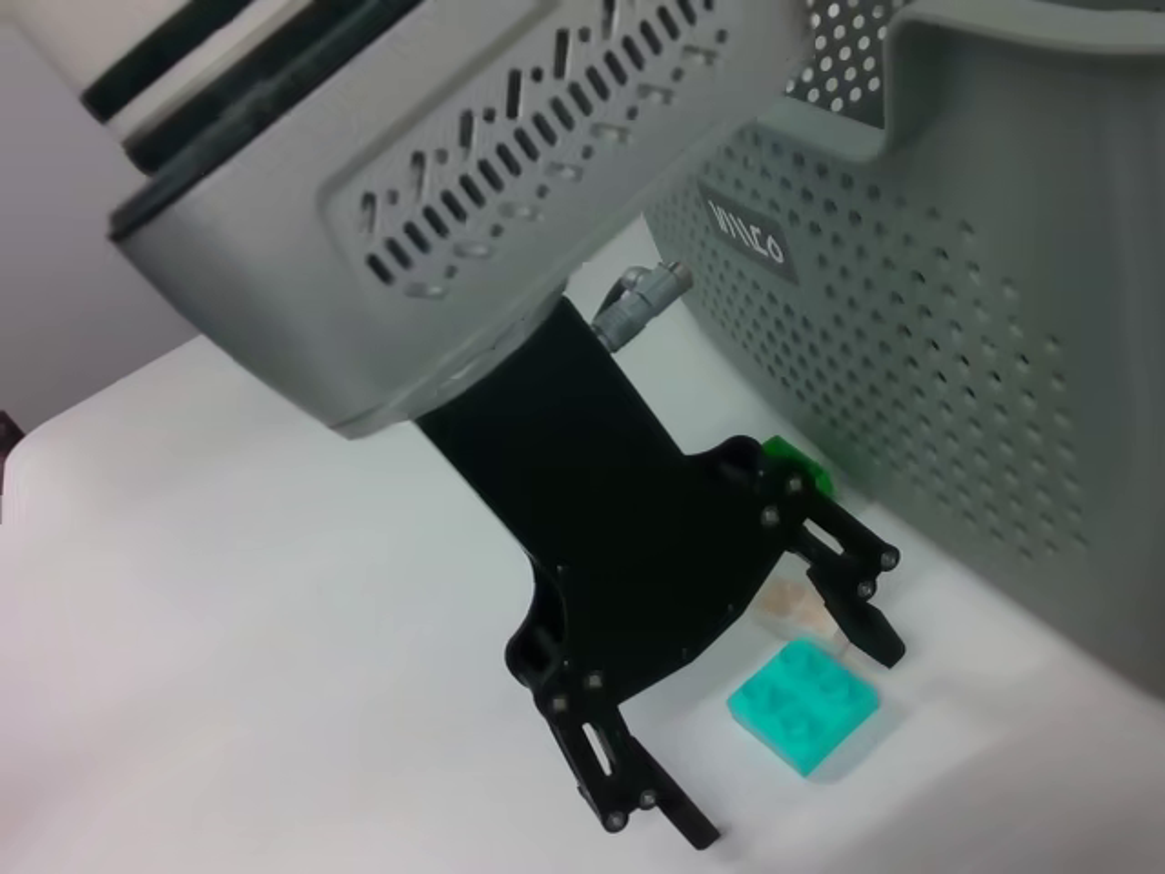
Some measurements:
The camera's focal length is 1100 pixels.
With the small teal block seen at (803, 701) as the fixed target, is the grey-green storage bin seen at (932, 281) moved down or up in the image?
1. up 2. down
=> 2. down
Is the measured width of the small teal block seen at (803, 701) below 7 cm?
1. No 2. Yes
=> 2. Yes
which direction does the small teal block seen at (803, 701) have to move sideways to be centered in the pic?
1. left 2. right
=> 1. left
